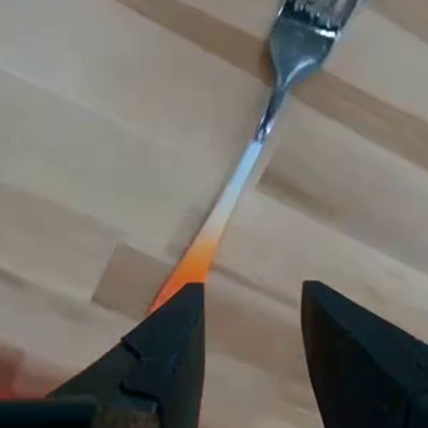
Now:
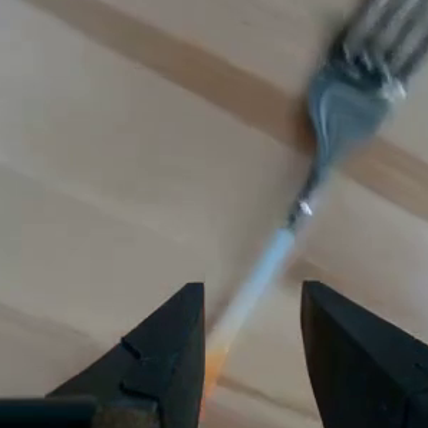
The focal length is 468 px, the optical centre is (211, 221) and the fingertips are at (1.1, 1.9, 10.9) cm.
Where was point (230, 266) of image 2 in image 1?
[216, 171]
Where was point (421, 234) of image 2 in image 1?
[367, 150]
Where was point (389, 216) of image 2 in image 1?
[336, 132]
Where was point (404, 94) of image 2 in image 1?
[340, 35]
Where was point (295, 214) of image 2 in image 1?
[261, 129]
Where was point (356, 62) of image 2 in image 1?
[302, 10]
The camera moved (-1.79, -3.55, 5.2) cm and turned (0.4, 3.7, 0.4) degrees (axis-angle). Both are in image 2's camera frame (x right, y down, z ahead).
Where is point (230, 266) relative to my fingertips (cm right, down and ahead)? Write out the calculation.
In image 1: (216, 171)
Lens distortion: small
Corrected for the turn = (216, 171) rotated by (-0.4, -3.7, -0.4) degrees = (185, 174)
Disparity in y = 174 - 266 = -92 px
Pixels from centre = 174 - 221 = -47 px
Depth = (focal length * move down - pixels from centre * move ahead) / disparity = (468 * (-3.55) - (-47) * 5.2) / (-92) = (-1661.4 - (-244.4)) / (-92) = -1417 / (-92) = 15.4 cm
Right of the camera = (x - centre x) * depth / focal length = (230 - 211) * 15.4 / 468 = 0.6 cm
Down from the camera = (y - centre y) * depth / focal length = (266 - 221) * 15.4 / 468 = 1.5 cm
From the fingertips = (right, down, depth) - fingertips = (0.6, 1.5, 15.4) - (1.1, 1.9, 10.9) = (-0.5, -0.4, 4.5) cm
Would the fingertips close on that exact spot? no
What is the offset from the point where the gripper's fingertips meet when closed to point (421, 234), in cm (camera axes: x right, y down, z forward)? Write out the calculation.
In image 1: (367, 150)
Lens distortion: small
Corrected for the turn = (367, 150) rotated by (-0.4, -3.7, -0.4) degrees = (333, 154)
Disparity in x = 333 - 421 = -88 px
Pixels from centre = 333 - 211 = 122 px
Depth = (focal length * move right - pixels from centre * move ahead) / disparity = (468 * (-1.79) - 122 * 5.2) / (-88) = (-837.72 - 634.4) / (-88) = -1472.12 / (-88) = 16.7 cm
Right of the camera = (x - centre x) * depth / focal length = (421 - 211) * 16.7 / 468 = 7.5 cm
Down from the camera = (y - centre y) * depth / focal length = (234 - 221) * 16.7 / 468 = 0.5 cm
From the fingertips = (right, down, depth) - fingertips = (7.5, 0.5, 16.7) - (1.1, 1.9, 10.9) = (6.4, -1.4, 5.8) cm
Would the fingertips close on that exact spot? no
